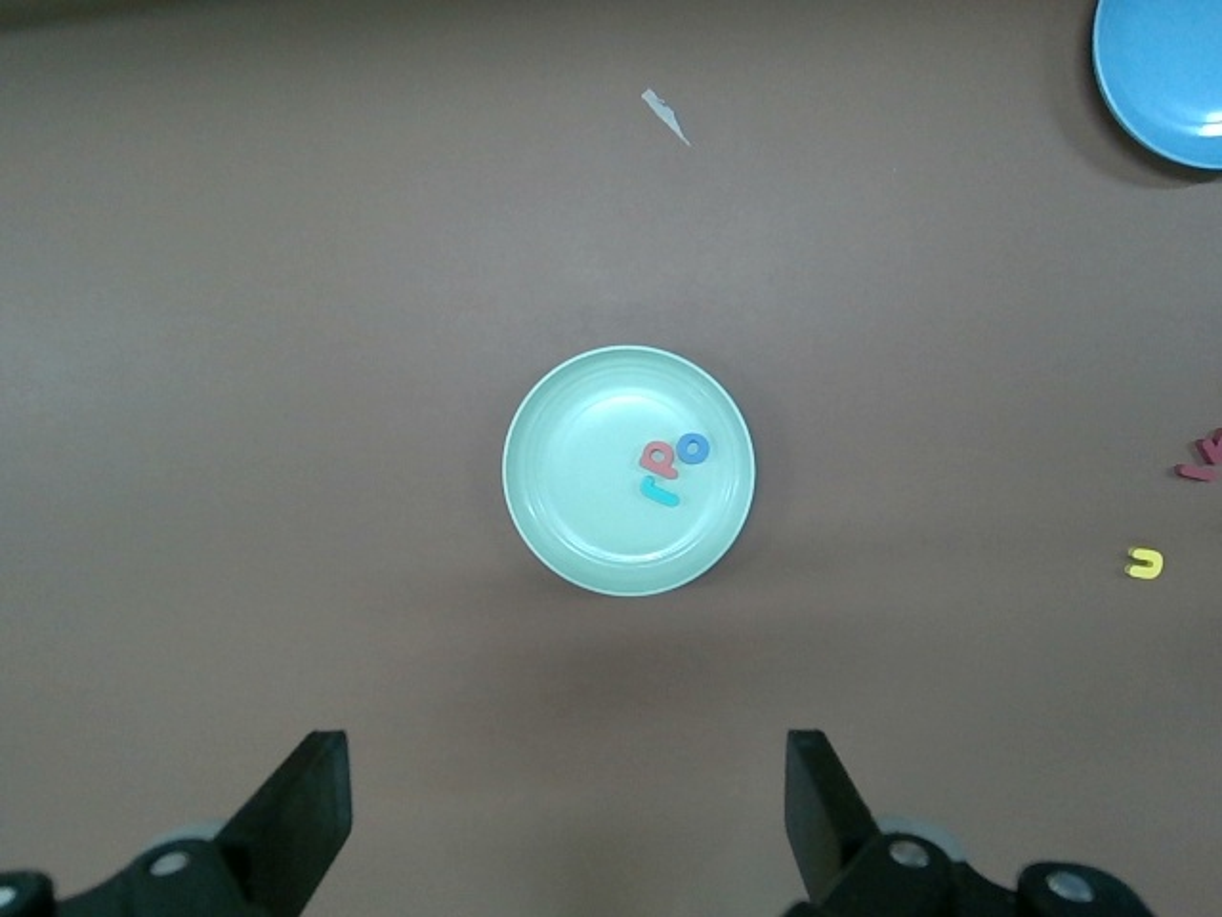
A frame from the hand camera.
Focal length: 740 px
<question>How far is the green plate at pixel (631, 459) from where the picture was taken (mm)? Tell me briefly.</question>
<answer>Looking through the camera, the green plate at pixel (631, 459) is about 598 mm away.</answer>
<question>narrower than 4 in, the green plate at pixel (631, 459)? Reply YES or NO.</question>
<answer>NO</answer>
